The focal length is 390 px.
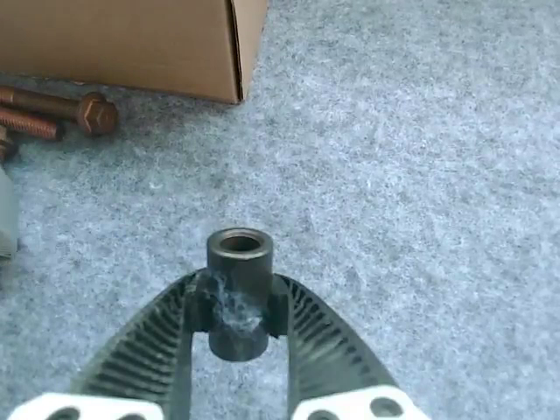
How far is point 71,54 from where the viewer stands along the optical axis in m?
0.17

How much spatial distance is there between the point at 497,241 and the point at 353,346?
10.7cm

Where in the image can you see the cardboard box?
(132, 45)

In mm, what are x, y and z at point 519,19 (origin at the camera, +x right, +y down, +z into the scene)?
(124, -101, 210)

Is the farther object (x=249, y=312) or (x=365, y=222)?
(x=365, y=222)

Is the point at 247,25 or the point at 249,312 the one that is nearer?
the point at 249,312

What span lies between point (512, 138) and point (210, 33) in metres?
0.14

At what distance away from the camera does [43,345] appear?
15.5 cm

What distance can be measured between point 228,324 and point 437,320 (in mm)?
91

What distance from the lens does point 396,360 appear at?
15.1cm

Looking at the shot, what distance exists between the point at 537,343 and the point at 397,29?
16.2 cm

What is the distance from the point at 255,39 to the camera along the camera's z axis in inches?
7.58

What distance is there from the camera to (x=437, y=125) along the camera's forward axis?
0.620ft

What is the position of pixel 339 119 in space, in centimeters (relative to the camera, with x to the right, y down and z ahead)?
(2.5, -4.4, 19.1)

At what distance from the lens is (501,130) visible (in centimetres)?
18.7

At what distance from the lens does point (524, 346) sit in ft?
0.50

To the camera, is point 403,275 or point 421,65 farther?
point 421,65

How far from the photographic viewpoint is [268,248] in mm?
107
